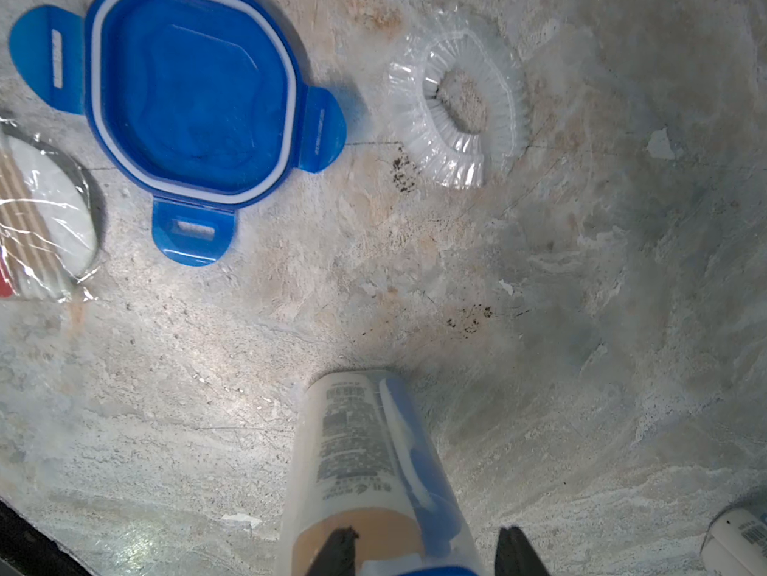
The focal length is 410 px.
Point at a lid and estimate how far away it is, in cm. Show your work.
Location: (178, 66)
Edges: (104, 149), (269, 16)
Size in pixels = √((269 - 104)² + (149 - 16)²) = 212 px
Actual size ≈ 8.6 cm
Depth = focal length · actual size / size in pixels = 410 · 8.6 / 212 = 16.6 cm
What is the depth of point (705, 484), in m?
0.34
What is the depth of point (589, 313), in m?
0.26
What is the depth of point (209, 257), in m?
0.20
